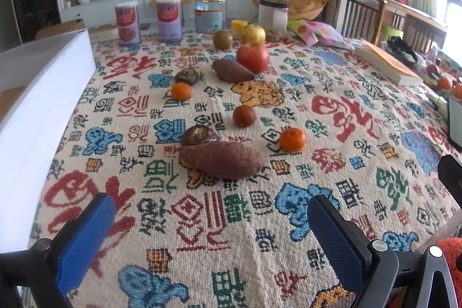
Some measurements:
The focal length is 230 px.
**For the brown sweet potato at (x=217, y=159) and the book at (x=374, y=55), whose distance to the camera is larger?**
The book

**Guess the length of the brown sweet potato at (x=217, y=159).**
Around 9.2cm

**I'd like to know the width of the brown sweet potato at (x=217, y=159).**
Around 3.9cm

